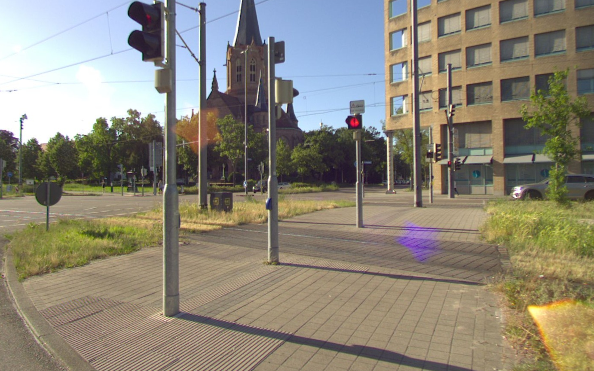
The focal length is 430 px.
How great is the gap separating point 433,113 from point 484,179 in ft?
25.8

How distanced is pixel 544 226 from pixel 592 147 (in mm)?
9995

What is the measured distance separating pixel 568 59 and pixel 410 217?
32017 millimetres

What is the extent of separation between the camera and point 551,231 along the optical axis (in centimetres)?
940

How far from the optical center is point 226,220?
12.9 meters

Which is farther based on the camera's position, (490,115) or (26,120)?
(26,120)

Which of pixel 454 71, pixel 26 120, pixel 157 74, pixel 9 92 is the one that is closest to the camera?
pixel 157 74

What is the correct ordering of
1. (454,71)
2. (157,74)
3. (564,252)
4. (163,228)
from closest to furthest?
(157,74)
(564,252)
(163,228)
(454,71)

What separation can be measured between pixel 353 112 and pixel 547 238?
16.9 feet

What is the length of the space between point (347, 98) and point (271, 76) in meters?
5.24

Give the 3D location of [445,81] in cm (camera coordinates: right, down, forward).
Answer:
(1449, -1003, 4353)

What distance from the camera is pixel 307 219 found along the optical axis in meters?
13.9

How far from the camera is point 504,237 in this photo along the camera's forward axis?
9382 mm

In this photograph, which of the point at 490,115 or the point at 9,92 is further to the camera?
the point at 490,115

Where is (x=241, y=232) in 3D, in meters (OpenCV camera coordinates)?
(-1.44, 1.18, 10.92)

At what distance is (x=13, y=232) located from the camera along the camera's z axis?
10726 millimetres

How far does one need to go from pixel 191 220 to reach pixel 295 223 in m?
3.35

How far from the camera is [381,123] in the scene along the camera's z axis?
195 feet

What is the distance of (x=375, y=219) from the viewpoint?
14109 millimetres

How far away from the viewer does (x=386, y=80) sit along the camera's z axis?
158 feet

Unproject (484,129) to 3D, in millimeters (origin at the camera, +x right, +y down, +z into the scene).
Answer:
(17417, -5191, 42058)

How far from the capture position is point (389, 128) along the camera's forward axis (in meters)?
48.0

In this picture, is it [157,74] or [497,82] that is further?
[497,82]
